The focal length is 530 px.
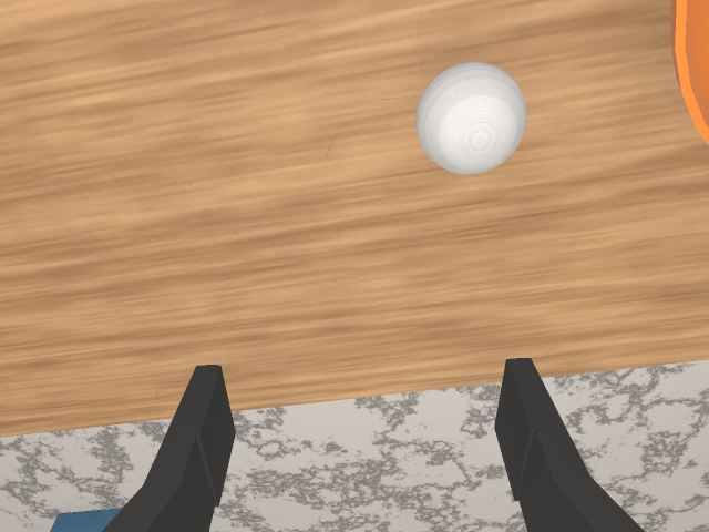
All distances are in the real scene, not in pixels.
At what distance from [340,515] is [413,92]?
1957 millimetres

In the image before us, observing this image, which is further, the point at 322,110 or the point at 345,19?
the point at 322,110

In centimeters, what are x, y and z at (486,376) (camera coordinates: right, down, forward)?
(8.0, 6.7, 32.1)

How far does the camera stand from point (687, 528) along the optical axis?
194.1cm

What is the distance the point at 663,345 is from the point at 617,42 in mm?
179

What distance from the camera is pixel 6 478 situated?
1811 mm

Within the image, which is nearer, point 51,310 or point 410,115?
point 410,115

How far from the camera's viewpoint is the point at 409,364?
1.037 feet

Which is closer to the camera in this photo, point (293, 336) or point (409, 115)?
point (409, 115)

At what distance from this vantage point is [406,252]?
27.1cm

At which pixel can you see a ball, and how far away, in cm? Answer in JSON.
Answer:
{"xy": [471, 118], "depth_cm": 19.0}

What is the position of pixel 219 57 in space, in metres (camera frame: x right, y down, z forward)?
(-0.055, -0.086, 0.218)

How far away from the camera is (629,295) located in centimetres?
28.5

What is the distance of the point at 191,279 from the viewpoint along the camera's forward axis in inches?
11.13

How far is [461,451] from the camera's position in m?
1.705

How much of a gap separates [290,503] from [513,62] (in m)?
1.924

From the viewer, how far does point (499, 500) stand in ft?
6.086

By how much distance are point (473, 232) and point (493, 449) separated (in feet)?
5.252
